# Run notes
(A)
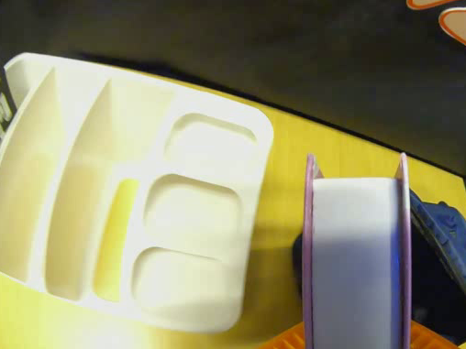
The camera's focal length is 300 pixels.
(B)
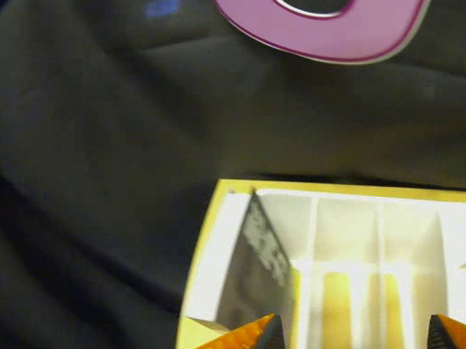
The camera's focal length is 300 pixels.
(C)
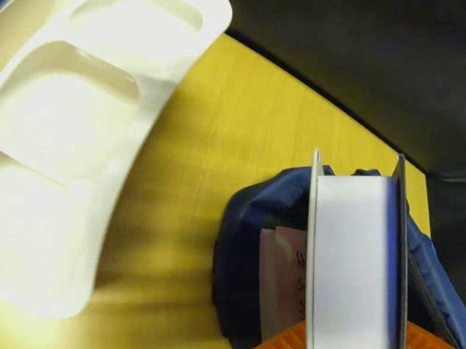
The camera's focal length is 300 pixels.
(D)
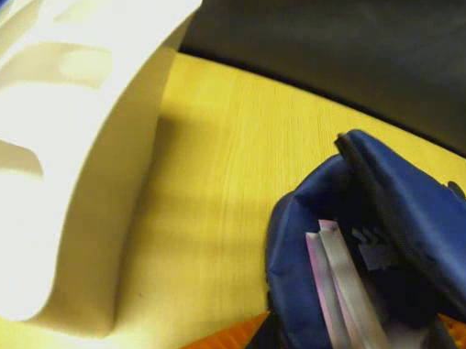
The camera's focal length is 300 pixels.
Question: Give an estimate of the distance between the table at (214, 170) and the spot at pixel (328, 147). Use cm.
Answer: 18.7 centimetres

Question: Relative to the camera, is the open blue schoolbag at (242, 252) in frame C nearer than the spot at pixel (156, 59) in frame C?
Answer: nope

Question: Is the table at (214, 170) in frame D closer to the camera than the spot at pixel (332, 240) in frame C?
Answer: nope

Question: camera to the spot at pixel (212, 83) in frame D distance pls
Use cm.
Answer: 43.5 centimetres

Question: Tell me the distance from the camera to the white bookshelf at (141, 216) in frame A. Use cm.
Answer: 26.4 centimetres

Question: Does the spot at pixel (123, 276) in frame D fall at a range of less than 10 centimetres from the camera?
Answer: nope

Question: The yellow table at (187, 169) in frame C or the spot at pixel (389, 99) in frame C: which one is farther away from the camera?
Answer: the spot at pixel (389, 99) in frame C

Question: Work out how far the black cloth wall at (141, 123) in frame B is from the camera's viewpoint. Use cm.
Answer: 47.8 centimetres

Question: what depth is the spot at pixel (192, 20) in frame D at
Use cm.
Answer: 38.5 centimetres

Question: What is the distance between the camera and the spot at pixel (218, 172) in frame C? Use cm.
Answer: 38.5 centimetres

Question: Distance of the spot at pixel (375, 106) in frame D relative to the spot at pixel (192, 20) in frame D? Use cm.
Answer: 36.1 centimetres

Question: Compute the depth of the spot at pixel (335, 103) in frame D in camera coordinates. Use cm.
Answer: 48.8 centimetres

